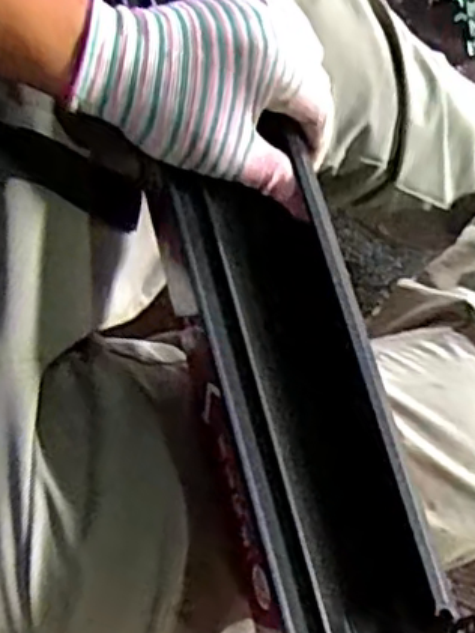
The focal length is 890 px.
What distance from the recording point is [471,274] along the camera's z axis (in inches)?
23.56

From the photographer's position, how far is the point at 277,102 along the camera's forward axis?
0.47m

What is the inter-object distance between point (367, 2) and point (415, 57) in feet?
0.20

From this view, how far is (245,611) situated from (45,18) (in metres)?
0.32

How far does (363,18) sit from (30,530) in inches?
15.70

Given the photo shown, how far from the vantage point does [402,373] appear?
504 mm

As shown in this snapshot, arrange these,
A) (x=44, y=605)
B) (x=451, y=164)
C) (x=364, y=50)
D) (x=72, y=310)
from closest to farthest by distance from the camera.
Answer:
(x=44, y=605)
(x=72, y=310)
(x=364, y=50)
(x=451, y=164)

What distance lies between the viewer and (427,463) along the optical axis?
46.4 cm

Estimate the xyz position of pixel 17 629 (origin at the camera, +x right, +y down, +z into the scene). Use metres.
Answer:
(-0.109, 0.156, 0.445)

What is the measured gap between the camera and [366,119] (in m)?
0.62

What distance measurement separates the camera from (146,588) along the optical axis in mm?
454

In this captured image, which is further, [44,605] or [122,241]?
[122,241]

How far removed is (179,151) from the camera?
47.6 cm

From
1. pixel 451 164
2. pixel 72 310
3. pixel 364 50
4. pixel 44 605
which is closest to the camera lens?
pixel 44 605

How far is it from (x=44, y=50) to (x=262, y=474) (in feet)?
0.79

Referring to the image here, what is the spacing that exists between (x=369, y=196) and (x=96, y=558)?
0.36 metres

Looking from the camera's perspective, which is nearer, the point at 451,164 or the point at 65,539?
the point at 65,539

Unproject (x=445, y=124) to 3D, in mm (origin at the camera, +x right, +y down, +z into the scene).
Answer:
(155, -143, 655)

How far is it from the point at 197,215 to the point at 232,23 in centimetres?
10.3

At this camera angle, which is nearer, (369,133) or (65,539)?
(65,539)

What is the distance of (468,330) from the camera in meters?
0.53

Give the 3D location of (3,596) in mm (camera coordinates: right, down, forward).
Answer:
(-116, 140, 447)

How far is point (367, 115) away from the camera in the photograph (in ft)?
2.03
